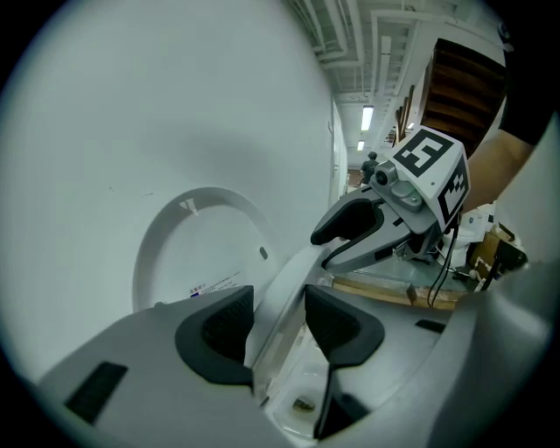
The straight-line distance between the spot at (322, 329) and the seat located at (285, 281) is 43mm.
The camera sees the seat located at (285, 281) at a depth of 99mm.
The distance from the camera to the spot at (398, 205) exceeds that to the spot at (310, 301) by 33mm.
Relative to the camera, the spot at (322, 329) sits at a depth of 68mm.
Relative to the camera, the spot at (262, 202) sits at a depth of 494mm.
